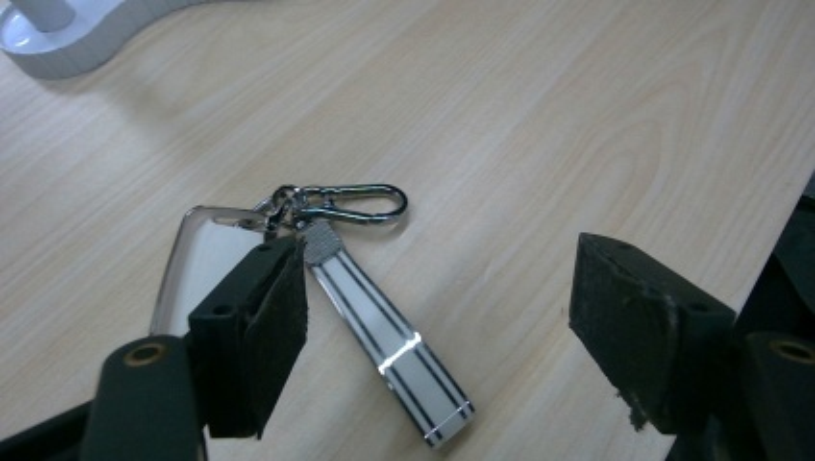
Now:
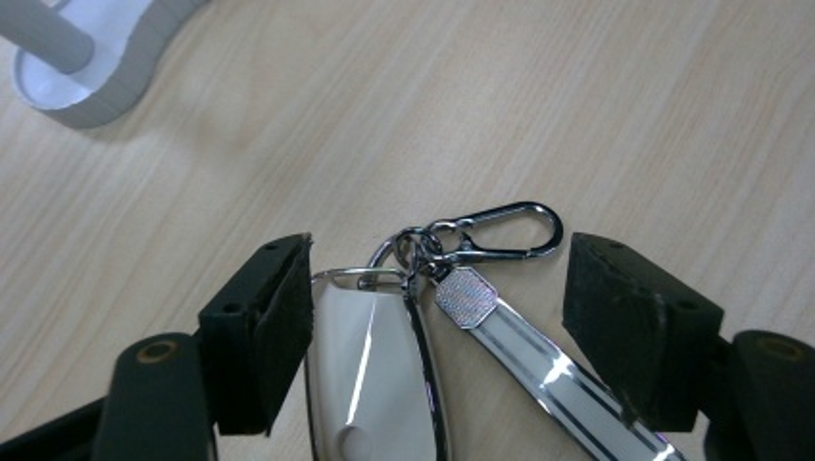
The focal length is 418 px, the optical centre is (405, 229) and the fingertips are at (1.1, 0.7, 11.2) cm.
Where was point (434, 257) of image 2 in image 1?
[299, 210]
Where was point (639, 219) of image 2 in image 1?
[472, 211]
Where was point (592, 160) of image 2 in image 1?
[447, 164]
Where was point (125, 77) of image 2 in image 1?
[93, 45]
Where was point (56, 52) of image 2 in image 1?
[40, 13]
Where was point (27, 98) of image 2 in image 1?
[1, 43]
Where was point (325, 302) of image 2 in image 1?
[200, 233]
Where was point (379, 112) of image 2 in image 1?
[293, 107]
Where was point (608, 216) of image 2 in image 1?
[449, 204]
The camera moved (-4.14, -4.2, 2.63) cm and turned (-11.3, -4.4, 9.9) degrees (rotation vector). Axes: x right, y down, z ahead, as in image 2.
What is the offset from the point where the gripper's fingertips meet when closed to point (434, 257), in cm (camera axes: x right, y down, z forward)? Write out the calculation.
In image 1: (299, 210)
Lens distortion: small
Without the rotation = (299, 210) rotated by (11.3, 4.4, -9.9) degrees = (322, 143)
Disparity in y = 143 - 257 = -114 px
Pixels from centre = 143 - 229 = -86 px
Depth = (focal length * move down - pixels from centre * move ahead) / disparity = (418 * (-4.2) - (-86) * 2.63) / (-114) = (-1755.6 - (-226.18)) / (-114) = -1529.42 / (-114) = 13.4 cm
Right of the camera = (x - centre x) * depth / focal length = (434 - 405) * 13.4 / 418 = 0.9 cm
Down from the camera = (y - centre y) * depth / focal length = (257 - 229) * 13.4 / 418 = 0.9 cm
Offset = (right, down, depth) - fingertips = (0.9, 0.9, 13.4) - (1.1, 0.7, 11.2) = (-0.2, 0.2, 2.2) cm
Would the fingertips close on that exact spot? no
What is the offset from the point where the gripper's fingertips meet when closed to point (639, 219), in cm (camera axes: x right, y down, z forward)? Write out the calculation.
In image 1: (472, 211)
Lens distortion: small
Without the rotation = (472, 211) rotated by (11.3, 4.4, -9.9) degrees = (496, 111)
Disparity in x = 496 - 639 = -143 px
Pixels from centre = 496 - 405 = 91 px
Depth = (focal length * move right - pixels from centre * move ahead) / disparity = (418 * (-4.14) - 91 * 2.63) / (-143) = (-1730.52 - 239.33) / (-143) = -1969.85 / (-143) = 13.8 cm
Right of the camera = (x - centre x) * depth / focal length = (639 - 405) * 13.8 / 418 = 7.7 cm
Down from the camera = (y - centre y) * depth / focal length = (219 - 229) * 13.8 / 418 = -0.3 cm
Offset = (right, down, depth) - fingertips = (7.7, -0.3, 13.8) - (1.1, 0.7, 11.2) = (6.6, -1.0, 2.6) cm
Would the fingertips close on that exact spot? no
